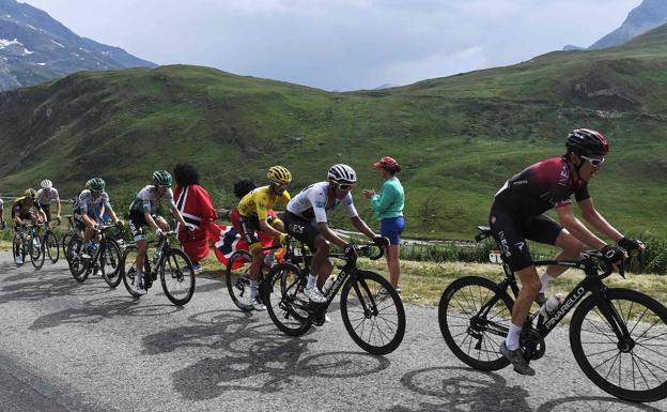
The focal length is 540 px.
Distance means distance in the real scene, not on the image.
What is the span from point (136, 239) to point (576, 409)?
355 inches

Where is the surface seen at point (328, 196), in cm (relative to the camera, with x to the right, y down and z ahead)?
(-7, -14, 809)

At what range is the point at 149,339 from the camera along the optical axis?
8391mm

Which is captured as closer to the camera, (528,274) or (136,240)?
(528,274)

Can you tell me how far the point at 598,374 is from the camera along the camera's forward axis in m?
5.89

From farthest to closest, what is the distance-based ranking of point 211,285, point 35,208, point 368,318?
point 35,208
point 211,285
point 368,318

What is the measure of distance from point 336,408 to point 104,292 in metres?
8.07

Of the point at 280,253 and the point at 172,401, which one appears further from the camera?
the point at 280,253

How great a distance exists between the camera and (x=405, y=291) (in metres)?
11.5

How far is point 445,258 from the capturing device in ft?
70.1

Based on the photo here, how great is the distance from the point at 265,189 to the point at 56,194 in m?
11.0

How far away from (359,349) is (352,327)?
0.32 m

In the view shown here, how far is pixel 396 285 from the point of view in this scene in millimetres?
10859

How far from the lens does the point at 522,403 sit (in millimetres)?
5660

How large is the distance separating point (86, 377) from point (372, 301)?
382 centimetres

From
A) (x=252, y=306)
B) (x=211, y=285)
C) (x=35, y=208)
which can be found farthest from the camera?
(x=35, y=208)

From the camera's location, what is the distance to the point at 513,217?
21.3 ft

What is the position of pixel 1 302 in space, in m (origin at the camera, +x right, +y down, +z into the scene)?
(-7.08, 2.05, 11.60)

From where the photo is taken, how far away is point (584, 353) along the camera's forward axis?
19.6ft

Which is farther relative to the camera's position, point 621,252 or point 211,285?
point 211,285

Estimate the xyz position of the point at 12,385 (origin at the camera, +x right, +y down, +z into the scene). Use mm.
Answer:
(-3967, 2218, 6715)

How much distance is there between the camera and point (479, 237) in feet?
22.6

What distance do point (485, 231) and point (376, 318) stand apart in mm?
1917
